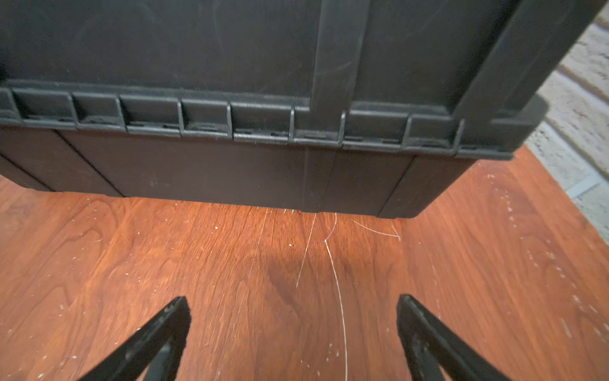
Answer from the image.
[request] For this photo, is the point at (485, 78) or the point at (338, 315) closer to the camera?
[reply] The point at (485, 78).
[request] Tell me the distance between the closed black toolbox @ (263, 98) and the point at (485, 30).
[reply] 9 centimeters.
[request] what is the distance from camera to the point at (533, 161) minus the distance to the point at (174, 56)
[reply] 14 centimeters.
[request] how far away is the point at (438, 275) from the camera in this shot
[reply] 16 centimeters.
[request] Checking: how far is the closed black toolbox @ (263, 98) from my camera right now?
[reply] 10 centimeters.
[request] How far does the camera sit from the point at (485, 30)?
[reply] 8 centimeters.
